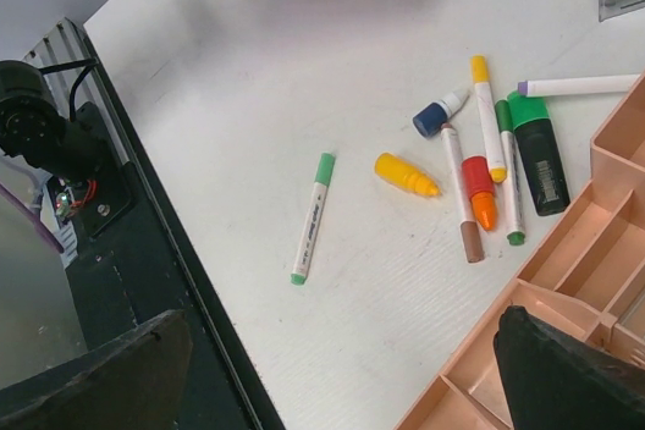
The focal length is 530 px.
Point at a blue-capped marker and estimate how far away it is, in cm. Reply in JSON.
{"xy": [441, 110], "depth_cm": 43.1}
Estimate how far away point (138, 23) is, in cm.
68.7
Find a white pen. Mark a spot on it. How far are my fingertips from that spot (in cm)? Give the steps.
Where the fingertips would meet: at (342, 322), depth ~ 14.9 cm
White pen: at (325, 167), depth ~ 47.3 cm
Ahead = object depth - fingertip depth = 47.3 - 14.9 = 32.4 cm
Right of the fingertips ~ -1.8 cm
Down from the fingertips ~ -9.9 cm
Straight-line distance = sqrt(ahead**2 + right**2 + down**2) = sqrt(32.4**2 + (-1.8)**2 + (-9.9)**2) = 33.9 cm
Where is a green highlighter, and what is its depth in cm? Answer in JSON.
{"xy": [530, 120], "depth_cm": 39.3}
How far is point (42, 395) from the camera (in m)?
0.085
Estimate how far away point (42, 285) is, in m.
0.596
